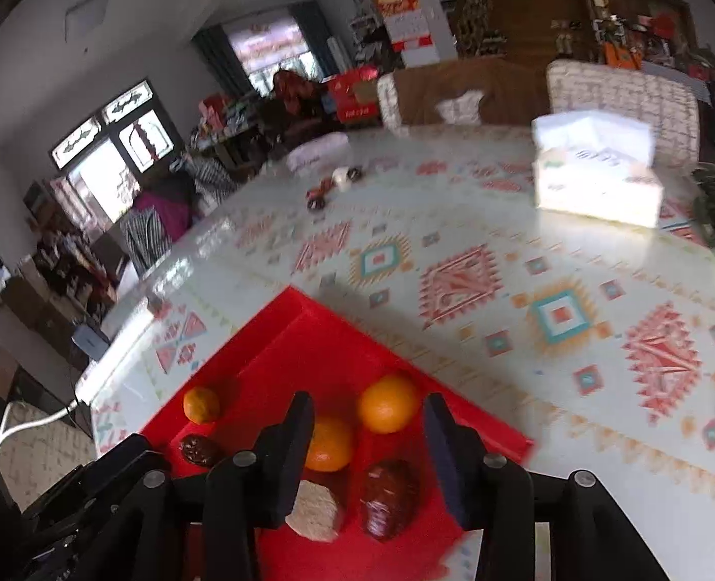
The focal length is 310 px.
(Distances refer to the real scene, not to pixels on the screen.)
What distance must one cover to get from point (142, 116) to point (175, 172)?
14.269 ft

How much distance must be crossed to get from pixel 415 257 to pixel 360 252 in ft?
0.219

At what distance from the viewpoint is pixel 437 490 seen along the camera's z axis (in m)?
0.143

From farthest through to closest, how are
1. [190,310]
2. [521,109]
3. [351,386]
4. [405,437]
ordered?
[521,109] → [190,310] → [351,386] → [405,437]

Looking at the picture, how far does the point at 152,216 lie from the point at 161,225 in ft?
0.163

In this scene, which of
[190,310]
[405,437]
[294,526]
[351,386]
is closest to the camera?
[294,526]

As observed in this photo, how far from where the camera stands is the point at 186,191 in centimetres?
96.3

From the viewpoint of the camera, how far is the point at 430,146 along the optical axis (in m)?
0.510

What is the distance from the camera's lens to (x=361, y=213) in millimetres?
401

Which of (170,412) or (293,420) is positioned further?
(170,412)

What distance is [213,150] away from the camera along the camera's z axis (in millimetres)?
3751

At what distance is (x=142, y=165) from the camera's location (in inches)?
145.74

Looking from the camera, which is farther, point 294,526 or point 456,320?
point 456,320

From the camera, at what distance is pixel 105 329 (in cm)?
52.6

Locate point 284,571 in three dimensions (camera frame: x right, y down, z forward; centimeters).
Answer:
(-4.7, 16.9, 12.9)

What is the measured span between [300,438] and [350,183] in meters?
0.465

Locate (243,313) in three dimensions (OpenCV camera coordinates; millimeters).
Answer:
(-129, 25, 338)

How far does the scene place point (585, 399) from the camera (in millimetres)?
146

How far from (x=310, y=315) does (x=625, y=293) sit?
27.7 centimetres

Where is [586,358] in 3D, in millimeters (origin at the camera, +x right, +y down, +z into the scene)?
(152, 42, 164)

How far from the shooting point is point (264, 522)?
57mm

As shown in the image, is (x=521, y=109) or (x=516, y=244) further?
(x=521, y=109)

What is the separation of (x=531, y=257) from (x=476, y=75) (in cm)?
65.5
